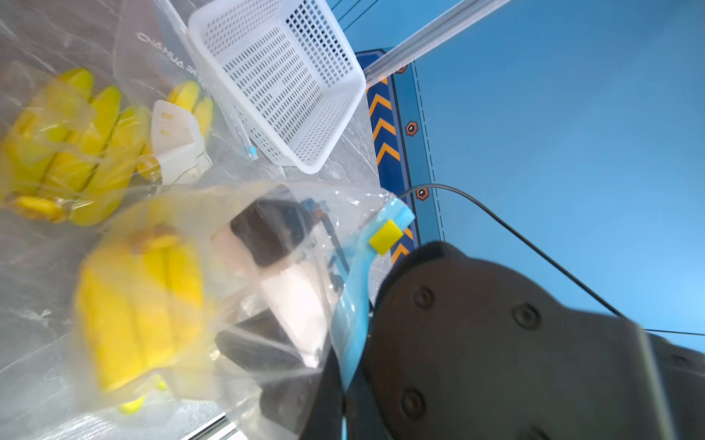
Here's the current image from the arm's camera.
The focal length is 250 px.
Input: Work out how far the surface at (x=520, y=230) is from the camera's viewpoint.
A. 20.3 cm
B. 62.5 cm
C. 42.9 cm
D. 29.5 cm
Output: B. 62.5 cm
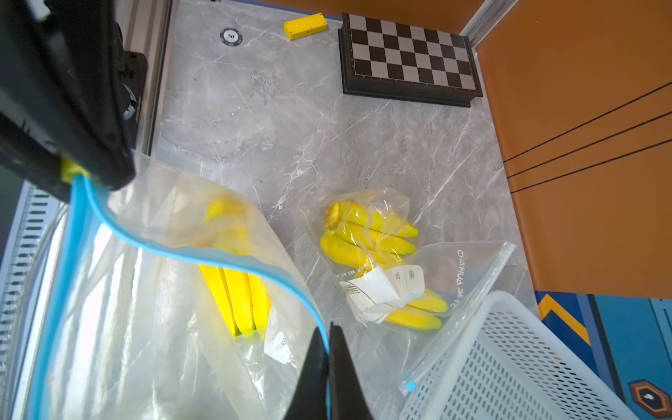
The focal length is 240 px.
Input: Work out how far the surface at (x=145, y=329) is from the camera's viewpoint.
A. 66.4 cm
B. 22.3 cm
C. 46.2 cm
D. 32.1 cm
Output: D. 32.1 cm
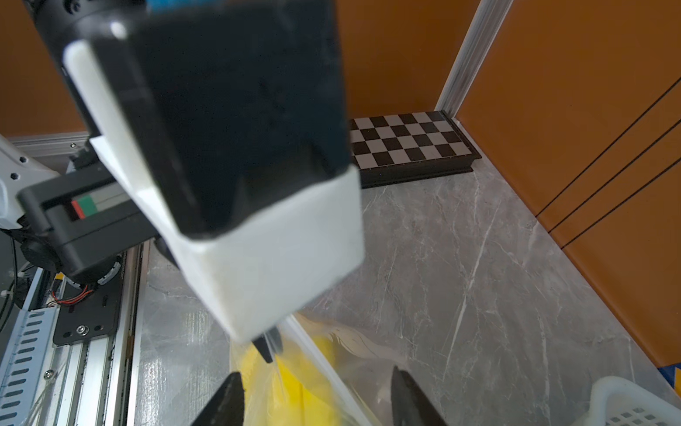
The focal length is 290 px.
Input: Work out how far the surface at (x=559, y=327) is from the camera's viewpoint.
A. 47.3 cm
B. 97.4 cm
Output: A. 47.3 cm
